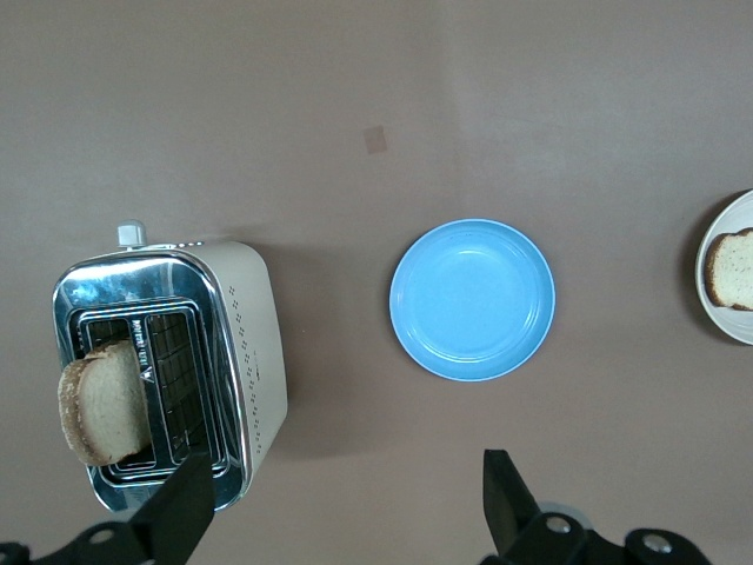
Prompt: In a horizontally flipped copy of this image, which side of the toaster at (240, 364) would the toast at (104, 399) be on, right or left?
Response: Right

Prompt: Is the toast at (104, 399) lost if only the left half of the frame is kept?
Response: No

